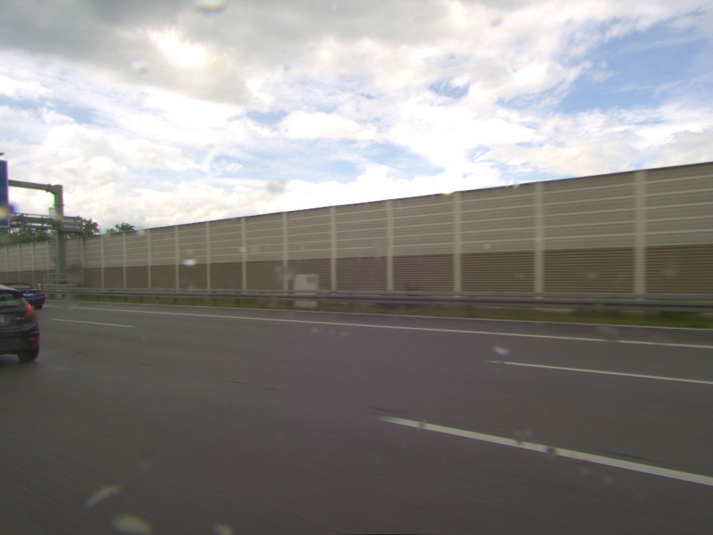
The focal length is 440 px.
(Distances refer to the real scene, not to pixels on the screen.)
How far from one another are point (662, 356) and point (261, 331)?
10033 millimetres

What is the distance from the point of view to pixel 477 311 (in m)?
19.8

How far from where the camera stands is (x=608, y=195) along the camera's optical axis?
18.1 metres

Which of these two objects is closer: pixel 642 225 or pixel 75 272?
pixel 642 225

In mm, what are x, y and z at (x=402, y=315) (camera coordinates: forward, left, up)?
(18630, -1983, -1992)

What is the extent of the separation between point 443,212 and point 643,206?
352 inches

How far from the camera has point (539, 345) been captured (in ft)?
31.7

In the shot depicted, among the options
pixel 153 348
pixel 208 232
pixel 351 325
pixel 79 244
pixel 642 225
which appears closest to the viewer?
pixel 153 348

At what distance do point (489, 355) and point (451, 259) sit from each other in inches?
548

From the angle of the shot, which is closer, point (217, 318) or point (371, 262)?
point (217, 318)

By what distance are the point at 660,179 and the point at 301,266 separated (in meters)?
19.5

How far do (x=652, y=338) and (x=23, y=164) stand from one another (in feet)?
153

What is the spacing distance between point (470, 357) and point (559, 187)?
13.9 meters

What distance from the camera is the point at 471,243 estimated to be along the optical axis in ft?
71.0

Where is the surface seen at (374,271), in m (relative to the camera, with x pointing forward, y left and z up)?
(24.86, -1.06, -0.22)

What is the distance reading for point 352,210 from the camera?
85.1 ft

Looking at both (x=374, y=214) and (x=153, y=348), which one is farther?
(x=374, y=214)

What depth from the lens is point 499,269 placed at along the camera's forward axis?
20.7 metres

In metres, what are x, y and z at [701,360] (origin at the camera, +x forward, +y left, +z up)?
(7.74, -6.41, -1.65)

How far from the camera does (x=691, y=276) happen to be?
16.3 m

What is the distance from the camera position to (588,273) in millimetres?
18393

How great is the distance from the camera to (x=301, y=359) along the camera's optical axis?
840cm

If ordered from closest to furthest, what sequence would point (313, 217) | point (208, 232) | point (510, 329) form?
1. point (510, 329)
2. point (313, 217)
3. point (208, 232)
